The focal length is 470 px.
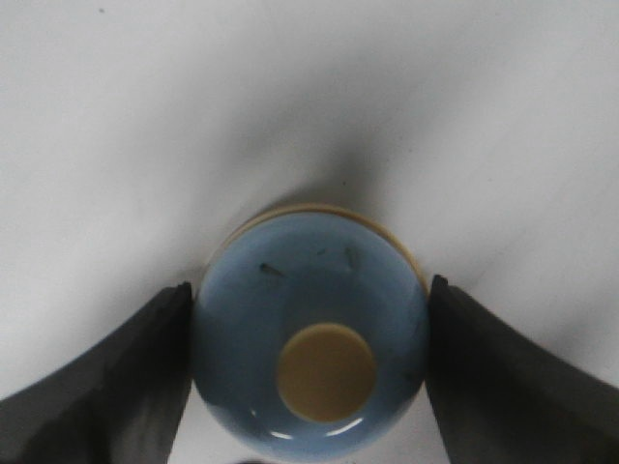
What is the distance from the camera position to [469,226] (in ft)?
0.478

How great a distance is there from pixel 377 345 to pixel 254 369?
2.5 cm

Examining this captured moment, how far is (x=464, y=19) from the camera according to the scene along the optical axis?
0.478ft

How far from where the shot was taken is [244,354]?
0.096 m

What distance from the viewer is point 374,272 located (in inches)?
3.96

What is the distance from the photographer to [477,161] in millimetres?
146

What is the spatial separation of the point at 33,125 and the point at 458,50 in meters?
0.127

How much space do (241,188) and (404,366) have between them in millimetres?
70

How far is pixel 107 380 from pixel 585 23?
0.532 ft

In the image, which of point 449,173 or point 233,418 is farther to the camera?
point 449,173

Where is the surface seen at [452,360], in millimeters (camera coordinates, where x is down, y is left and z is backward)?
(31, -30, -100)

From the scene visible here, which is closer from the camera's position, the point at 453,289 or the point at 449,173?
the point at 453,289

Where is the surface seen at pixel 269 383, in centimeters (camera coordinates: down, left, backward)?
(3.4, 0.8, -9.5)

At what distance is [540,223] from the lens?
14.7 cm

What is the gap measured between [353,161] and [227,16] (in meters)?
0.057

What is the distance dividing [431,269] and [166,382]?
0.083m

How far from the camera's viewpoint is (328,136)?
143 millimetres

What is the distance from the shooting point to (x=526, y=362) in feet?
0.261

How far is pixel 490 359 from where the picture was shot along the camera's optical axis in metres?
0.084

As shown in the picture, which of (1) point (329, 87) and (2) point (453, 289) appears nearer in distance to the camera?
(2) point (453, 289)

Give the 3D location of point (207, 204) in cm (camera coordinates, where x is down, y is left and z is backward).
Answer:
(-0.2, 3.0, -14.0)
